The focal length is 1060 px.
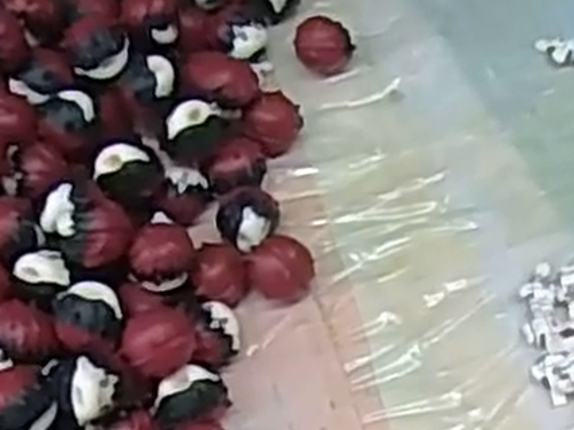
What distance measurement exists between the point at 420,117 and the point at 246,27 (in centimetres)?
6.7

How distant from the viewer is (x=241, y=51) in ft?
1.222

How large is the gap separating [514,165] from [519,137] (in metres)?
0.012

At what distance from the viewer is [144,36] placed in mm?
360

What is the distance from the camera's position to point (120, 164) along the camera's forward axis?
327mm

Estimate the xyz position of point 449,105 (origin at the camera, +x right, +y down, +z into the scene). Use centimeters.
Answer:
(5.6, -3.8, 36.7)

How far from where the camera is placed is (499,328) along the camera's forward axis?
314 mm

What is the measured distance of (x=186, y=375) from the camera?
0.992 feet

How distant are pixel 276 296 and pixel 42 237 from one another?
7.1 cm

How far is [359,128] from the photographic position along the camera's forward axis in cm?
36.5

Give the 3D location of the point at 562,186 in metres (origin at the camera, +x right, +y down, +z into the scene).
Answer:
(0.090, -0.010, 0.341)

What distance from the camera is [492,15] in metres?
0.387

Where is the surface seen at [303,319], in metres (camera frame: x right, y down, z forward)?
(0.005, 0.032, 0.329)

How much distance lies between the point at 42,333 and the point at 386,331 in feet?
0.328

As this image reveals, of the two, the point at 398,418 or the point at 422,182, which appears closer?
the point at 398,418

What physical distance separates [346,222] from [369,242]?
11 millimetres

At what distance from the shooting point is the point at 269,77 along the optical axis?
1.256 ft

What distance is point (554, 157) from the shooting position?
0.350 metres

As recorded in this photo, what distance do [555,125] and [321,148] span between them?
0.262ft
